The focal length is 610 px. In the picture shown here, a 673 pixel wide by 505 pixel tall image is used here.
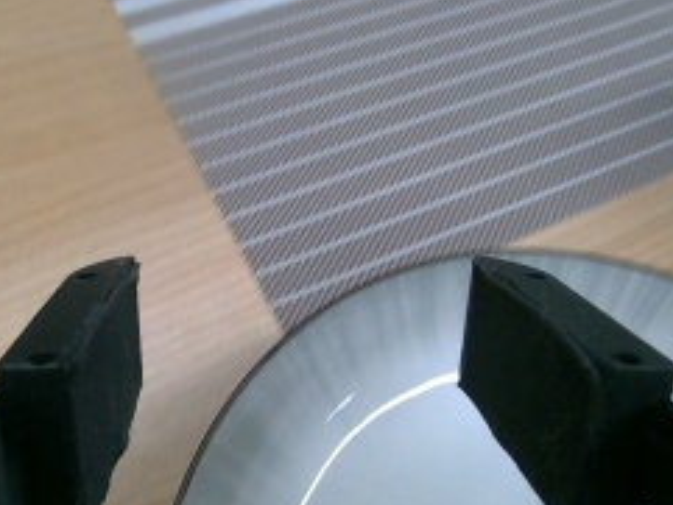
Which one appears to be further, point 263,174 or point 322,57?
point 322,57

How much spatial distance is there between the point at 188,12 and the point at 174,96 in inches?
2.12

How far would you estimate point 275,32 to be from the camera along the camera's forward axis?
0.272 meters

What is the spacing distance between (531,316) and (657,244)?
0.549ft

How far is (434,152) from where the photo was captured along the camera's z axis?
243 millimetres

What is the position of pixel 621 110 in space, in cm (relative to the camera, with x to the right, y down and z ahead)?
(11.4, -5.8, 26.7)

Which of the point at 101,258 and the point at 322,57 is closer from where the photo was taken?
the point at 101,258

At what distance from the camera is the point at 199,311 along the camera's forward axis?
0.195 meters

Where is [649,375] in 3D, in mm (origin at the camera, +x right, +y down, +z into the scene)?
(35, 14, 73)

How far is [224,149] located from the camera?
0.232 meters

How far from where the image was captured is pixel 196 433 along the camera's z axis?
0.174 m

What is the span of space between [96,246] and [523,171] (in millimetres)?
161

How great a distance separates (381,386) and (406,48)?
0.549 ft

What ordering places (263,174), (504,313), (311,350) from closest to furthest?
(504,313)
(311,350)
(263,174)

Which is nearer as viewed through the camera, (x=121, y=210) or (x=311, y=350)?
(x=311, y=350)

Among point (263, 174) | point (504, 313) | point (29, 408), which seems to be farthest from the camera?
point (263, 174)

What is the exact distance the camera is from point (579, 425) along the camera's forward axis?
0.077 meters

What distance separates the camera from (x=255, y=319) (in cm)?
19.6

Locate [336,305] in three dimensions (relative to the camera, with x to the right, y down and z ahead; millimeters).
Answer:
(-1, 13, 149)

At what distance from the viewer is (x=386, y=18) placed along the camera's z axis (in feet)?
0.930

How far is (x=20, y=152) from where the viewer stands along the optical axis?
0.220 meters

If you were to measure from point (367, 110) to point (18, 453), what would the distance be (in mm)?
208

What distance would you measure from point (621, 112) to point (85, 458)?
25.7 centimetres
